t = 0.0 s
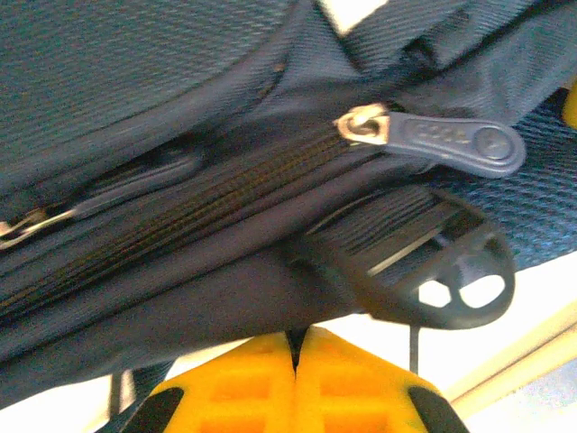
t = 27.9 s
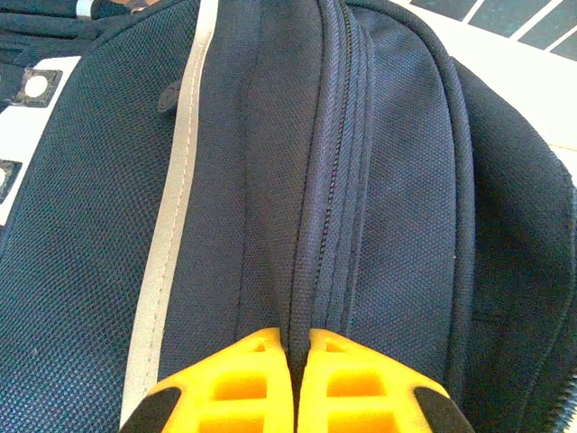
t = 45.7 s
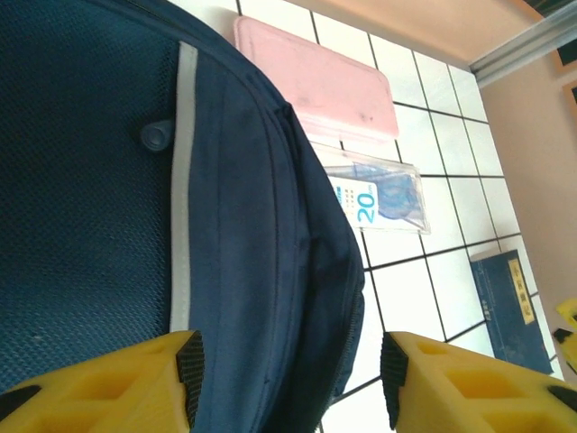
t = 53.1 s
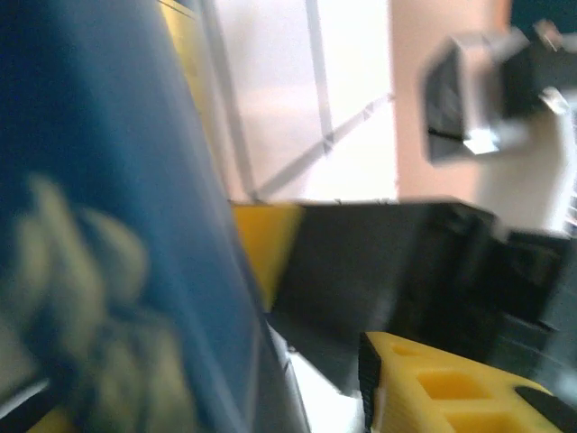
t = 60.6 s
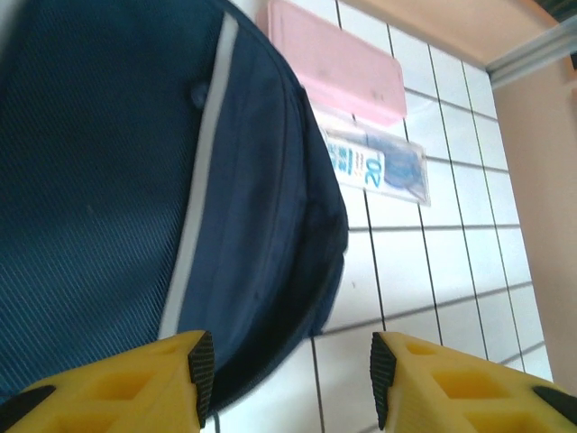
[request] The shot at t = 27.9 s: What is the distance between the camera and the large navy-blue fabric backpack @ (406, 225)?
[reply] Roughly 115 mm.
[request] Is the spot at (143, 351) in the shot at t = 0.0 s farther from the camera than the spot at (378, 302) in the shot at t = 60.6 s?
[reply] No.
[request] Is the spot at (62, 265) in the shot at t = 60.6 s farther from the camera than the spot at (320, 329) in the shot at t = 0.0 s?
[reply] Yes.
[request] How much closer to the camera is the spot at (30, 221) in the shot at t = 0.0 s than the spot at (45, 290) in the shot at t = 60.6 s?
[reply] 90 mm.
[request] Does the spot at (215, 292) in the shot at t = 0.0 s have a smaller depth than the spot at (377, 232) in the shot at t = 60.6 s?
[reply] Yes.
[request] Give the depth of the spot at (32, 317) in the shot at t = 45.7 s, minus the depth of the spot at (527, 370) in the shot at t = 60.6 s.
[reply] -414 mm.
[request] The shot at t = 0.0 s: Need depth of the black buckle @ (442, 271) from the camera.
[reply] Roughly 62 mm.
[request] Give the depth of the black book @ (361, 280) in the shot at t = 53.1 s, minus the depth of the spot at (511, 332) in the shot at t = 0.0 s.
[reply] -27 mm.
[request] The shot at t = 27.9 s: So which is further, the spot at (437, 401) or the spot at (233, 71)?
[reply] The spot at (233, 71).
